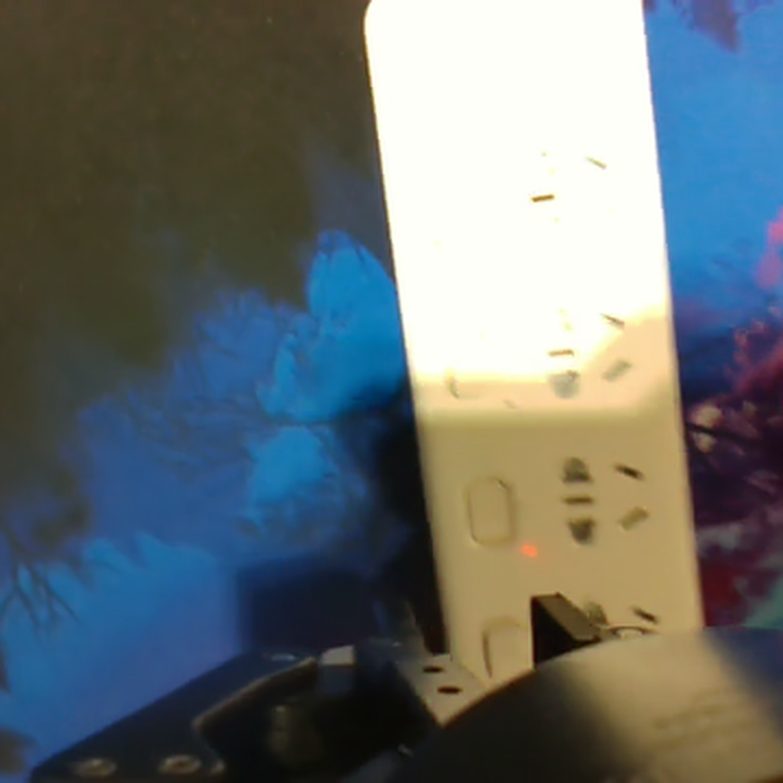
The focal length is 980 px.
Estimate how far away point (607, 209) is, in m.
0.27
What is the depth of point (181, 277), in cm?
30.0
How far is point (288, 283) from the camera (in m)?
0.30
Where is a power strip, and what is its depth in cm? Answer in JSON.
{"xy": [507, 77], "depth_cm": 26.1}
